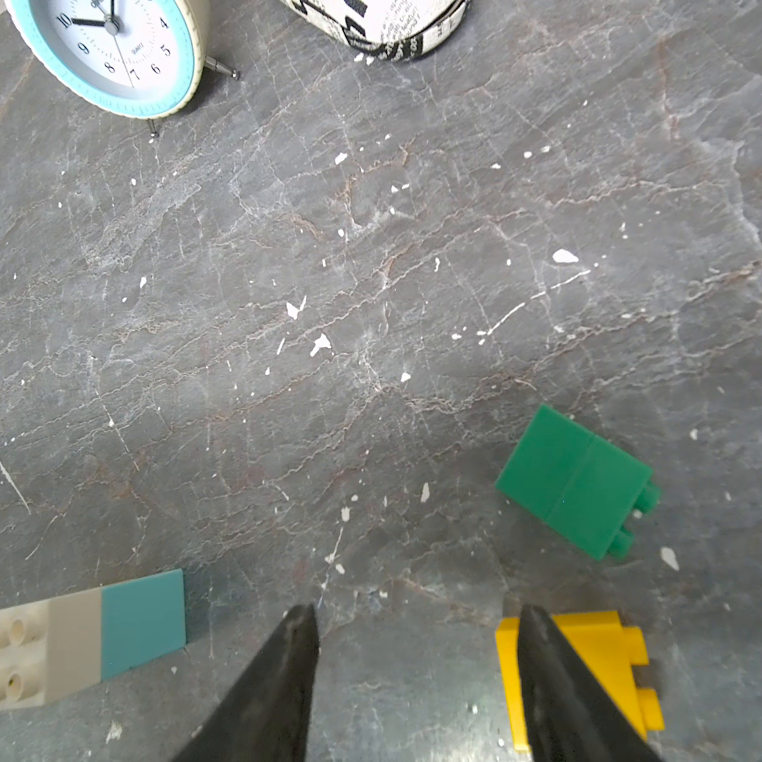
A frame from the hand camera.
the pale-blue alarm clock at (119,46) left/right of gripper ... left
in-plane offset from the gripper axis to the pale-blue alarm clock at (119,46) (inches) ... 6.3 to the left, 5.3 up
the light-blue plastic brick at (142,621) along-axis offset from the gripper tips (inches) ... 2.2
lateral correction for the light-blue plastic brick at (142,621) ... left
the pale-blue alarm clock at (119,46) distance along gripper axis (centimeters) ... 20.8
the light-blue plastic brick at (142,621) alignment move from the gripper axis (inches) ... 4.7 to the left, 3.1 down
